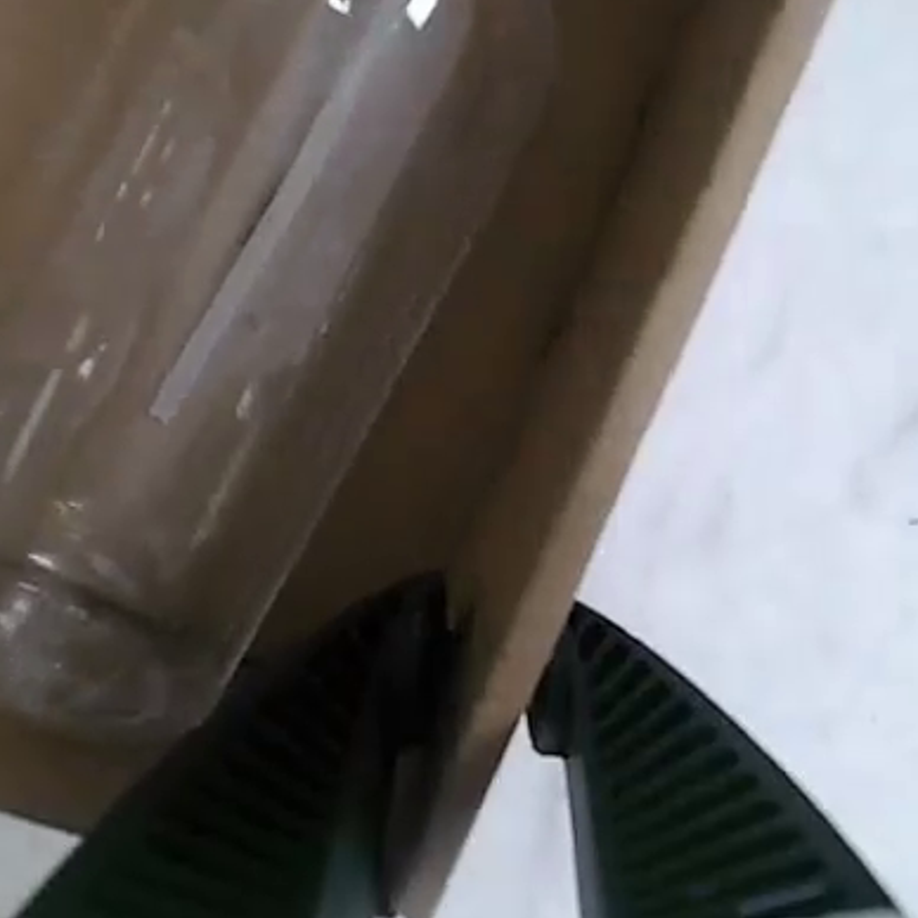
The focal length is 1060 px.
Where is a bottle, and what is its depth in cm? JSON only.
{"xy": [261, 192], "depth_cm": 13.2}
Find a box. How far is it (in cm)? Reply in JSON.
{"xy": [516, 412], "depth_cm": 14.7}
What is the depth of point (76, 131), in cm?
13.4
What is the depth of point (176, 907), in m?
0.085
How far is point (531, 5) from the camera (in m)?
0.134
